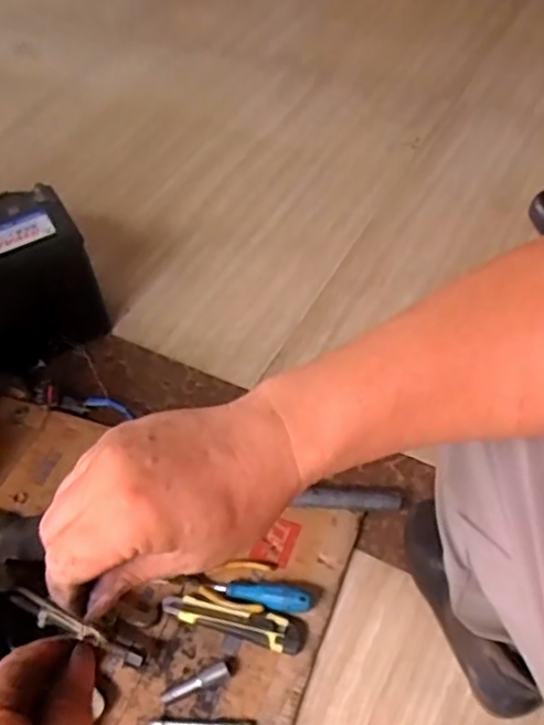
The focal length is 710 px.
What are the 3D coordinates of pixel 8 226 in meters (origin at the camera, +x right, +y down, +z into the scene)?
(-0.359, -0.185, 0.965)

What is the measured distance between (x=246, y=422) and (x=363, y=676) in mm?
552

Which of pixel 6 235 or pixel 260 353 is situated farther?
pixel 260 353

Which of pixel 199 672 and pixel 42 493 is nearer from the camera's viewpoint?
pixel 199 672

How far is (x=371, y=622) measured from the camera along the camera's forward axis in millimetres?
794

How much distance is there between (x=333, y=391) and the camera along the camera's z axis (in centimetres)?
32.2

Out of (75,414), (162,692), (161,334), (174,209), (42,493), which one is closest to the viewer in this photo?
(162,692)

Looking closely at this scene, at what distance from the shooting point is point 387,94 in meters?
1.515

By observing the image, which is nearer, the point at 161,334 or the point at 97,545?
the point at 97,545

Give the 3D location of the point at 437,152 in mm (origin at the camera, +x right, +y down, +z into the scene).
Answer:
(306, -388, 1374)

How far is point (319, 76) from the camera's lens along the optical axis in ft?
4.923

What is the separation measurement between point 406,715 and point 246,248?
0.739 metres

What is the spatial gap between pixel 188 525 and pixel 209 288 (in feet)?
2.888

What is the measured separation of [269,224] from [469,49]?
0.679 metres

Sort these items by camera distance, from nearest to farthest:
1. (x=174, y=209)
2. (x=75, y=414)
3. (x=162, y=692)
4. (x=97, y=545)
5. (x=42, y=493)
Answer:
(x=97, y=545)
(x=162, y=692)
(x=42, y=493)
(x=75, y=414)
(x=174, y=209)

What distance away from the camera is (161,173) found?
4.488 feet

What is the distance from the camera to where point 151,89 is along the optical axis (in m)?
1.462

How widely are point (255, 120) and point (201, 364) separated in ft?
2.315

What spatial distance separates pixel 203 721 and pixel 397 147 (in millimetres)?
1029

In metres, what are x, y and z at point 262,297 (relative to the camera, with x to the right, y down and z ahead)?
(-0.016, -0.100, 1.107)

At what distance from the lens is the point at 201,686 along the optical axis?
0.740 meters

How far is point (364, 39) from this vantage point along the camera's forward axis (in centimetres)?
173.0

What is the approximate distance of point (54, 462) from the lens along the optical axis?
0.940 metres
